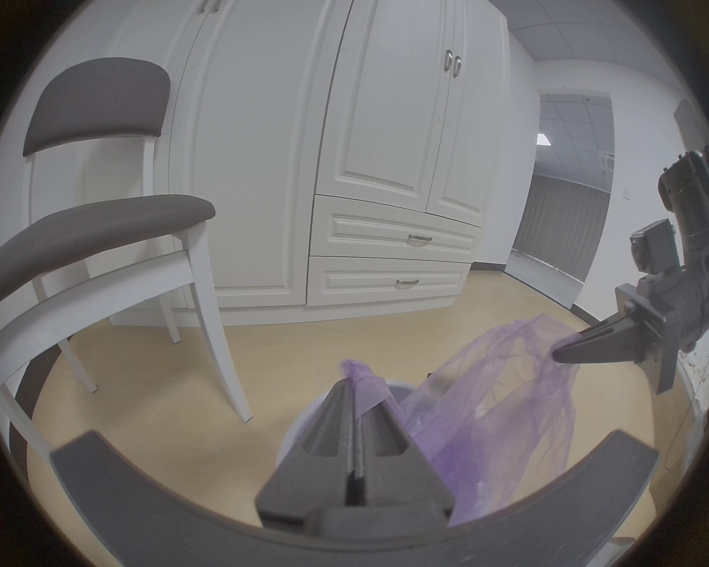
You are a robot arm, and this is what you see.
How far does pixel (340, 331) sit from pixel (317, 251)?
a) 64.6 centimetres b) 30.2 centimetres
b) 30.2 centimetres
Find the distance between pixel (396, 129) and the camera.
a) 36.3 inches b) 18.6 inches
b) 18.6 inches
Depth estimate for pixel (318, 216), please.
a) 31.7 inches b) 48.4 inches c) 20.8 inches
c) 20.8 inches
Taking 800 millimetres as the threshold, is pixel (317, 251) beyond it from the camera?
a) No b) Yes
a) No
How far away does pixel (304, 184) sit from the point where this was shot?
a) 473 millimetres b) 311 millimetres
a) 473 millimetres
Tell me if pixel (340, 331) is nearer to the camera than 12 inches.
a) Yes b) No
b) No
